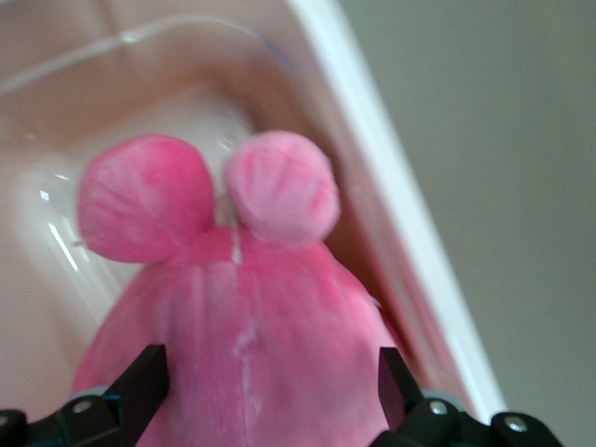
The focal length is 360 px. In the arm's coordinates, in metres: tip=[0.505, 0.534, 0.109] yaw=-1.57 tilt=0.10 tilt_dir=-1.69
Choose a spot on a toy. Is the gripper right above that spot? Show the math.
Toy: at (272, 332)
Where the gripper would land: (276, 356)
Error right in the image ≈ -0.001 m
Error up in the image ≈ 0.014 m
Image right, in the arm's axes = (cos(yaw), sin(yaw)) = (cos(-1.57), sin(-1.57)) = (0.001, -1.000)
Image up, in the arm's axes = (-sin(yaw), cos(yaw)) = (1.000, 0.001)
Move = error right · image right + error up · image up = -0.001 · (0.001, -1.000) + 0.014 · (1.000, 0.001) = (0.014, 0.001) m
Goal = tip + move = (0.505, 0.534) + (0.014, 0.001) = (0.519, 0.535) m
Length of the move = √(0.014² + 0.001²) = 0.014 m
Lined up (within 0.02 m)? 0.014 < 0.02, so yes
